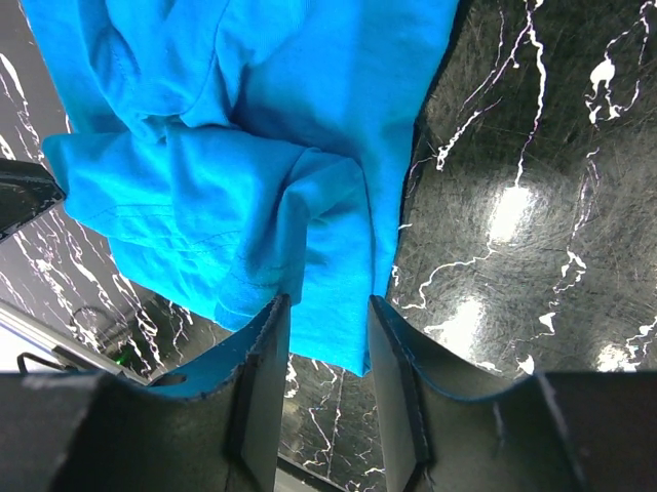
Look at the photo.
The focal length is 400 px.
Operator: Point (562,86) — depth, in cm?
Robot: 12.6 cm
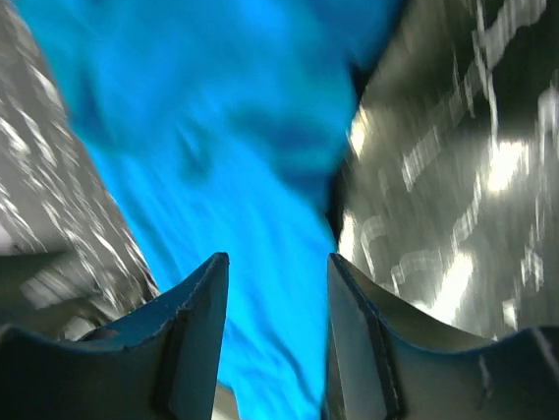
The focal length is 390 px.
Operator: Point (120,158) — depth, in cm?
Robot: 28.0 cm
